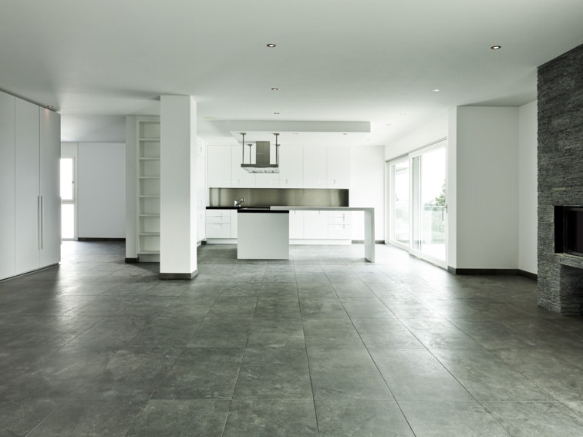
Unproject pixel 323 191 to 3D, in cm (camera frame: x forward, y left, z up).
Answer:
(1178, -89, 75)

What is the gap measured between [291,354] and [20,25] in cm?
365

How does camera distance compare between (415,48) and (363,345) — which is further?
(415,48)

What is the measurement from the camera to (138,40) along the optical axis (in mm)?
4017

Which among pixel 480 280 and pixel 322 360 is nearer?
pixel 322 360

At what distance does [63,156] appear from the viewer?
477 inches

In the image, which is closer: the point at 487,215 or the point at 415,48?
the point at 415,48

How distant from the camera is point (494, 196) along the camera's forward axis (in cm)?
682

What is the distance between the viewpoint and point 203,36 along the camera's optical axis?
394cm

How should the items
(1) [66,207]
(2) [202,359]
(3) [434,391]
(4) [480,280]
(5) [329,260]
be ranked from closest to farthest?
(3) [434,391] < (2) [202,359] < (4) [480,280] < (5) [329,260] < (1) [66,207]

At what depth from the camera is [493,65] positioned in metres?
4.80

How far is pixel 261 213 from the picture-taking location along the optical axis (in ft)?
27.8

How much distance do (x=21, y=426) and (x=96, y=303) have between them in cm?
278

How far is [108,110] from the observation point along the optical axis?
7.28 meters

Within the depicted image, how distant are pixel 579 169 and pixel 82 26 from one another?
4.82 metres

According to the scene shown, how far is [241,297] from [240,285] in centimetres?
73

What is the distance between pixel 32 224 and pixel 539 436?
23.0 feet

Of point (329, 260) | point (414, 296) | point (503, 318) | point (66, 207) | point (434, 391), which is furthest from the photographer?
point (66, 207)

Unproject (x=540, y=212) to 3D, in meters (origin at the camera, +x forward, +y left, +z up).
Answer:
(4.72, -2.76, 0.07)

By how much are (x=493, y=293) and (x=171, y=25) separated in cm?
476

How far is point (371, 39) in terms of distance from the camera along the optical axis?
4015 mm

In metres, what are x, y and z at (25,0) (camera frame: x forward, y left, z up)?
(3.21, 2.05, 1.68)

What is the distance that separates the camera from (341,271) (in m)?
7.02
